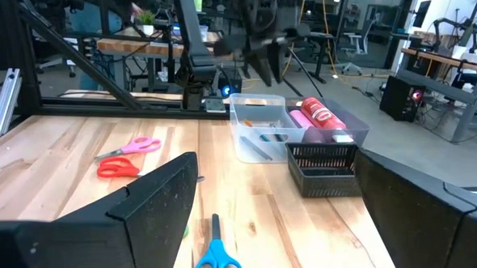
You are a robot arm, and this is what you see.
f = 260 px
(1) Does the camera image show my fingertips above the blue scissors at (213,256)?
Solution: Yes.
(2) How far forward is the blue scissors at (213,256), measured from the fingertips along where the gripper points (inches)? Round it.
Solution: 6 in.
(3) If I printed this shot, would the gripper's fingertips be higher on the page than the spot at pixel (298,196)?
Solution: Yes.
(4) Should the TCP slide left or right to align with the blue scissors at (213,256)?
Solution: Left.
